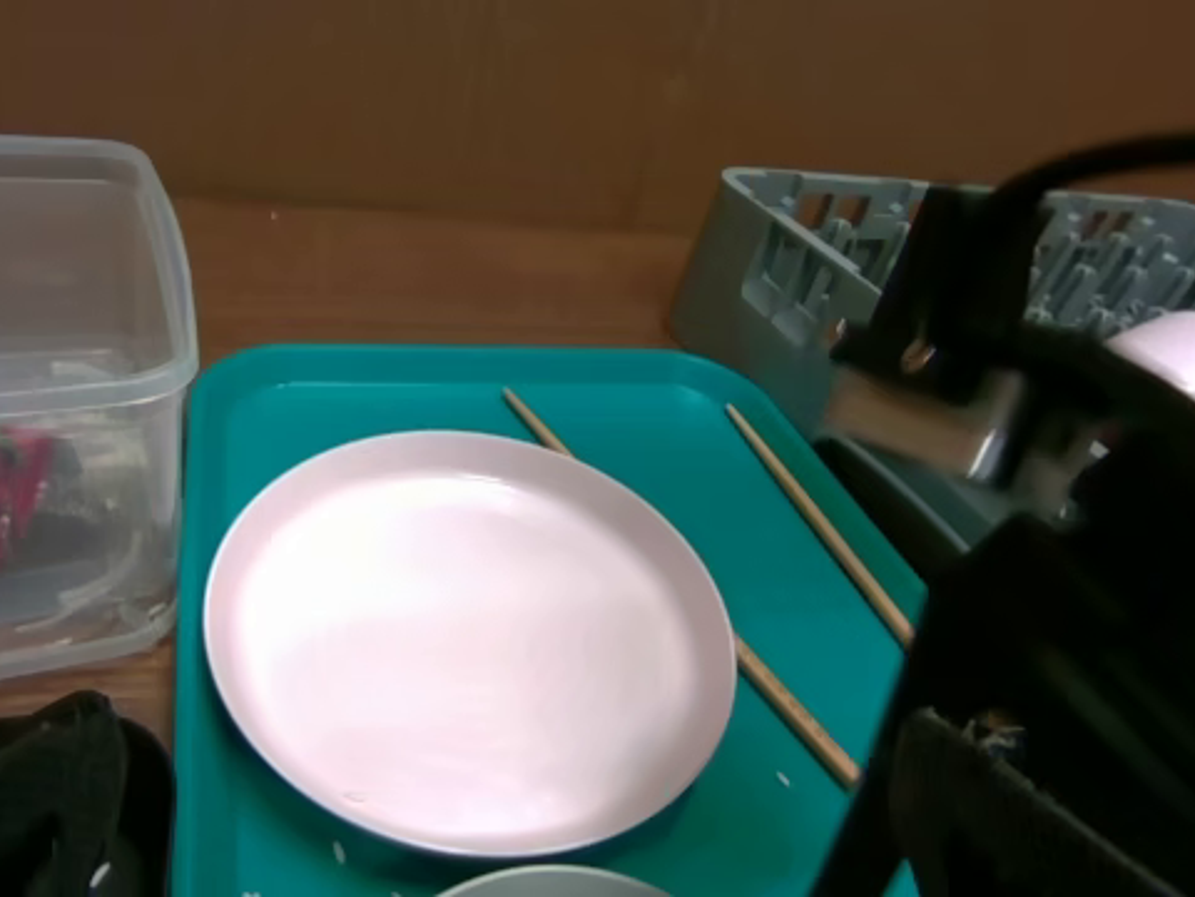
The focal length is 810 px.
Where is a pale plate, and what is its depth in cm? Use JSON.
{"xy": [474, 659], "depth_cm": 28.6}
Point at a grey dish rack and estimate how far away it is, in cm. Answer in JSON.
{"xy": [1143, 260], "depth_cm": 65.2}
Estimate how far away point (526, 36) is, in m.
0.540
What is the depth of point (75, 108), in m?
0.503
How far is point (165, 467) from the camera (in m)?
0.238
